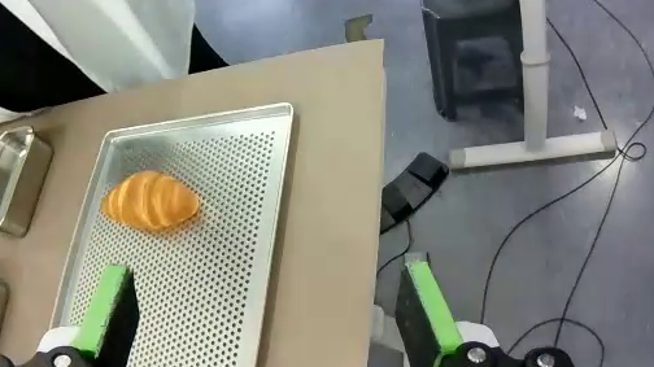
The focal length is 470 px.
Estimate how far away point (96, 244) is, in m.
0.580
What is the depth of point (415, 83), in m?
1.516
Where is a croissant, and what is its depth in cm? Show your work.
Pixel: (151, 201)
Edge pixels: (140, 229), (161, 174)
Size in pixels = √((161 − 140)² + (229 − 174)²) = 59 px
True size ≈ 6.8 cm
Distance = focal length × true size ÷ size in pixels = 470 × 6.8 ÷ 59 = 54.2 cm
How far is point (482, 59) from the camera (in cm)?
113.0
